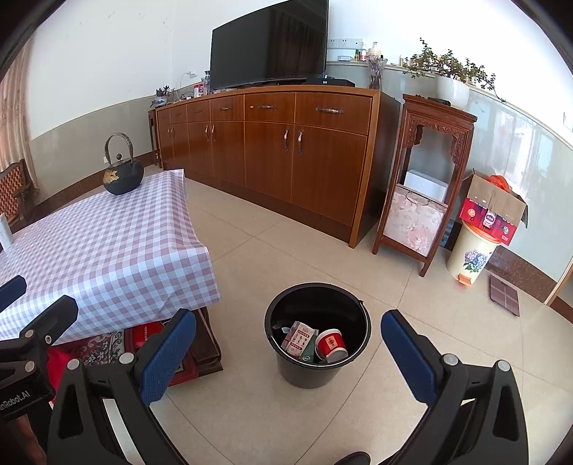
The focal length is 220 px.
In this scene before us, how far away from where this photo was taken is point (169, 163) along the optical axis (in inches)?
82.96

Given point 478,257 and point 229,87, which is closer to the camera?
point 478,257

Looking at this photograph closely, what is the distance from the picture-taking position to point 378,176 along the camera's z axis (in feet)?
3.37

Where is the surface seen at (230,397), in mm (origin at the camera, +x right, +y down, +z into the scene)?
(-161, 465, 489)

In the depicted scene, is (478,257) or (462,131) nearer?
(462,131)

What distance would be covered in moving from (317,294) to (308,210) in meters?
0.70

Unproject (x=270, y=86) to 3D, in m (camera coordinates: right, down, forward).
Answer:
(-0.083, -0.777, 0.997)

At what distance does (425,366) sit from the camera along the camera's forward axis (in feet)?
0.20

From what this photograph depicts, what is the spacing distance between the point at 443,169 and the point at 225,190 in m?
1.49

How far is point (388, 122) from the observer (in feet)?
2.92

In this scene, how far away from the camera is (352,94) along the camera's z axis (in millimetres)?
778

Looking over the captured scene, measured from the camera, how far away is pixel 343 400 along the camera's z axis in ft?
1.60

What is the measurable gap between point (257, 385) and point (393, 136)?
1.29 meters

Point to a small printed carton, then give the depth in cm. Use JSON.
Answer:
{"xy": [297, 339], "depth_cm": 52.9}

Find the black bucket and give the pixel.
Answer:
(285, 362)

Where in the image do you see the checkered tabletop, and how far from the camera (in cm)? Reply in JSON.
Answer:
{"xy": [105, 235], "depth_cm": 35.8}

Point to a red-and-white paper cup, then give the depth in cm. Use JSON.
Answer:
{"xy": [331, 345], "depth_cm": 46.3}

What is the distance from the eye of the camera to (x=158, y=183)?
23.26 inches

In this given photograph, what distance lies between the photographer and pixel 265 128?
1148mm

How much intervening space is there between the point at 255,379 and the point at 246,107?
1.33m

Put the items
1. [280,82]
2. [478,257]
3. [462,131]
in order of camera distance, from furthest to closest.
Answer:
1. [280,82]
2. [478,257]
3. [462,131]
